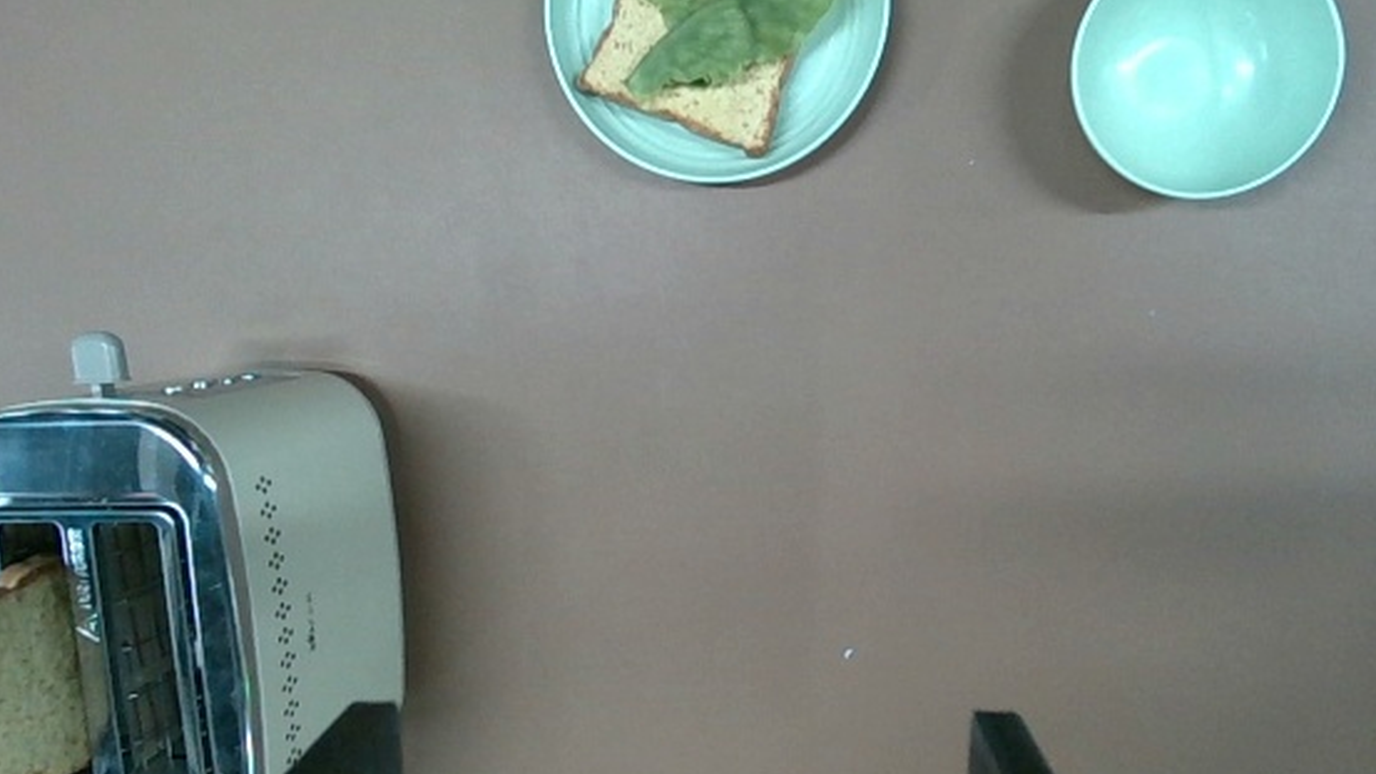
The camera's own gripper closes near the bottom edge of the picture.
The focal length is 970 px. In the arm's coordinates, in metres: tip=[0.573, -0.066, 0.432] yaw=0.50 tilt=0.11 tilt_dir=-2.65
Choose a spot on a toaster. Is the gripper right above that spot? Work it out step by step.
Toaster: pixel (217, 513)
Where the gripper would land: (811, 438)
Error right in the image ≈ -0.272 m
Error up in the image ≈ -0.014 m
Image right, in the arm's axes = (cos(yaw), sin(yaw)) = (cos(0.50), sin(0.50)) = (0.878, 0.479)
Image up, in the arm's axes = (-sin(yaw), cos(yaw)) = (-0.479, 0.878)
Move = error right * image right + error up * image up = -0.272 * (0.878, 0.479) + (-0.014) * (-0.479, 0.878) = (-0.232, -0.143) m
New position = tip + move = (0.573, -0.066) + (-0.232, -0.143) = (0.341, -0.209) m
Distance to move = sqrt((-0.232)^2 + (-0.143)^2) = 0.273 m
Lined up (within 0.02 m)? 0.273 >= 0.02, so no
